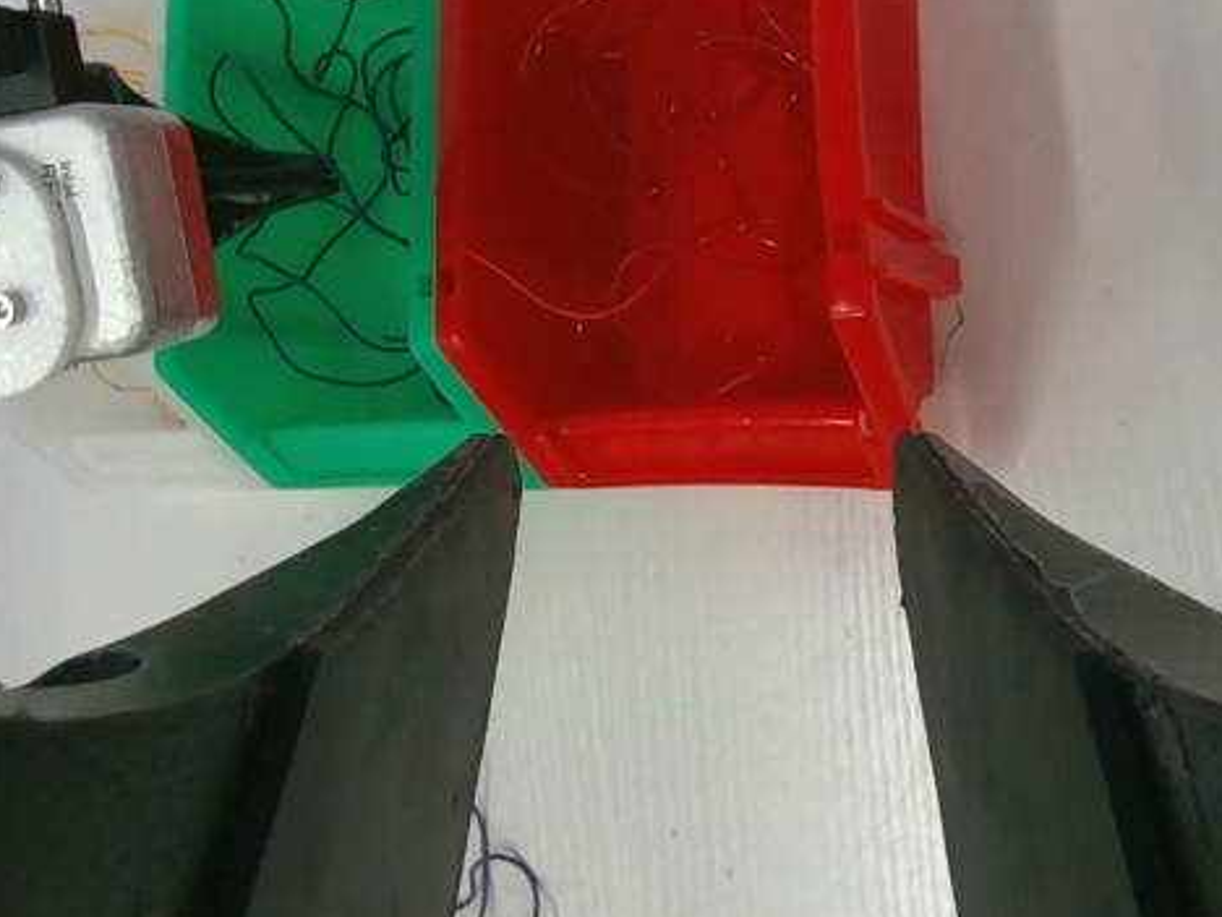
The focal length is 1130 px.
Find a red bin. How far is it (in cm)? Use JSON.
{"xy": [695, 267], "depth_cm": 34.7}
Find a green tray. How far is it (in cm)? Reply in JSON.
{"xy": [319, 380], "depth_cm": 38.5}
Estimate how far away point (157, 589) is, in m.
0.47
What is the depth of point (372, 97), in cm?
41.0
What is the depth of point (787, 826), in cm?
32.2
